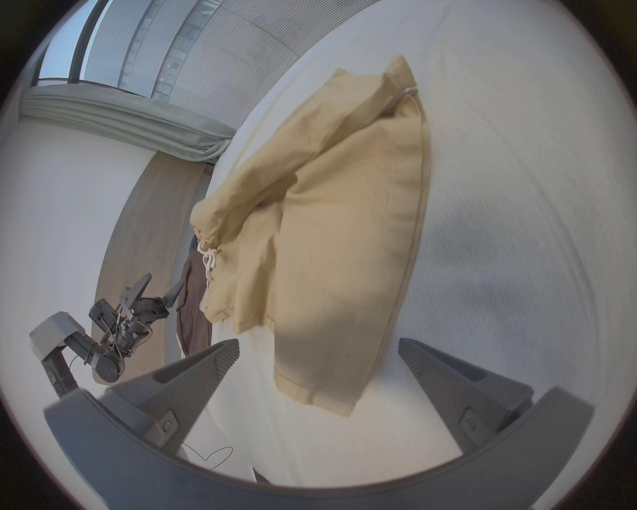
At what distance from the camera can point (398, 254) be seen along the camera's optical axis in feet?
0.32

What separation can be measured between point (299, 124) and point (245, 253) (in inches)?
5.62

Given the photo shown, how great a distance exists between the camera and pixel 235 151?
24.18 inches

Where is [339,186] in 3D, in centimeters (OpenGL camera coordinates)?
(1.7, 5.6, -13.3)

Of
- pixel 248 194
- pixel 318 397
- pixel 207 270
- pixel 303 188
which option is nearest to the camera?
pixel 318 397

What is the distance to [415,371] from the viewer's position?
70 millimetres

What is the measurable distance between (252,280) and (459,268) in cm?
17.5

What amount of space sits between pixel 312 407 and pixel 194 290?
1.441 feet

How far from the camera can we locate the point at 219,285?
25.1cm

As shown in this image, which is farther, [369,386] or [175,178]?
[175,178]

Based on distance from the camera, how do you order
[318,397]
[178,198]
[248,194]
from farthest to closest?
[178,198] → [248,194] → [318,397]

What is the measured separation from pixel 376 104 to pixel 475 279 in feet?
0.40

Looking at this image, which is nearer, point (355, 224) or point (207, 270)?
point (355, 224)

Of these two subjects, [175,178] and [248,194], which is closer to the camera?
[248,194]

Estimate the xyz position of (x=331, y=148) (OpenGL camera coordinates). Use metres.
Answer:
(0.011, 0.082, -0.119)

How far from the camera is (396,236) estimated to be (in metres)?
0.10

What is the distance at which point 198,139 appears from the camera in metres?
0.86

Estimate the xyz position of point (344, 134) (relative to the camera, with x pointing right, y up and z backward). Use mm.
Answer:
(20, 90, -112)

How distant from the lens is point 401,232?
0.10 m

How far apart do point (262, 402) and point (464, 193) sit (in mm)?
258

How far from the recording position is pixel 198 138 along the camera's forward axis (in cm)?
85.0

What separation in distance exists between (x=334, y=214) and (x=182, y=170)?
52.68 inches

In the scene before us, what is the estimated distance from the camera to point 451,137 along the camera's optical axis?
77mm
